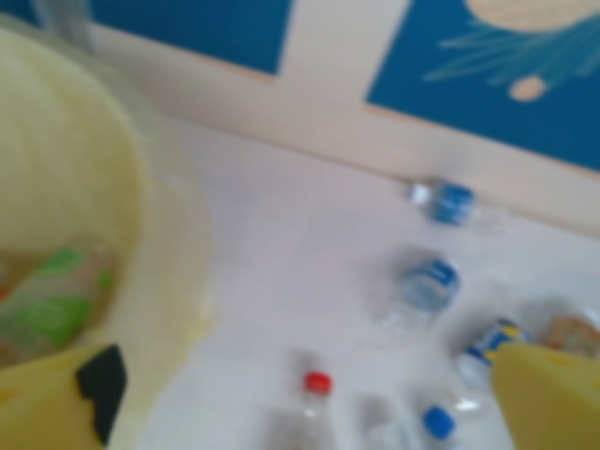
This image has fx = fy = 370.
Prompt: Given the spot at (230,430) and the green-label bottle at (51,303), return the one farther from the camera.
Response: spot at (230,430)

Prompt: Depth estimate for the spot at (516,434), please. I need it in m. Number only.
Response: 0.084

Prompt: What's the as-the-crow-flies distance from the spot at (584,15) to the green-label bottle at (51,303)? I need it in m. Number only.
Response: 0.587

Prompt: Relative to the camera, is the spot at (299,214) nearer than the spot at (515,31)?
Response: nope

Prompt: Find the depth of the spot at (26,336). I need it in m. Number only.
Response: 0.282

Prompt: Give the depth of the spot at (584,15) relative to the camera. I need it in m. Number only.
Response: 0.389

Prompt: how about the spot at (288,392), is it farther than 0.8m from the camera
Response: nope

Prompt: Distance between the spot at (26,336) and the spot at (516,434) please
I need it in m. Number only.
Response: 0.331

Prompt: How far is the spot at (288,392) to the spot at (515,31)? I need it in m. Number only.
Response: 0.481

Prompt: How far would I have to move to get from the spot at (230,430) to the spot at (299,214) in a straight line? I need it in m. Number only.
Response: 0.292

